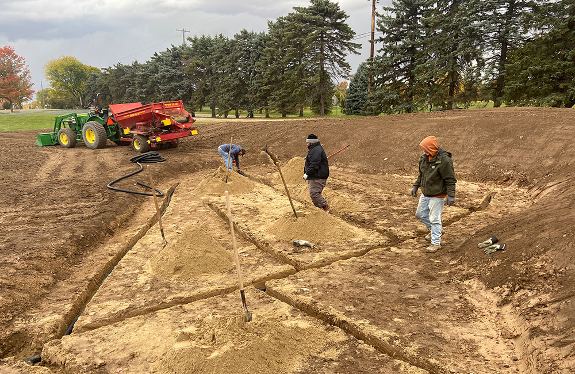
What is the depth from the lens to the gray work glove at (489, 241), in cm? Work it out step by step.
Edge pixels: (478, 247), (497, 237)
Real size across the view ≈ 29.7 cm
Size in the image = √((497 − 478)² + (247 − 237)²) = 21 px
Focal length ≈ 340 px
Depth = focal length × real size / size in the image = 340 × 29.7 / 21 = 480.9 cm
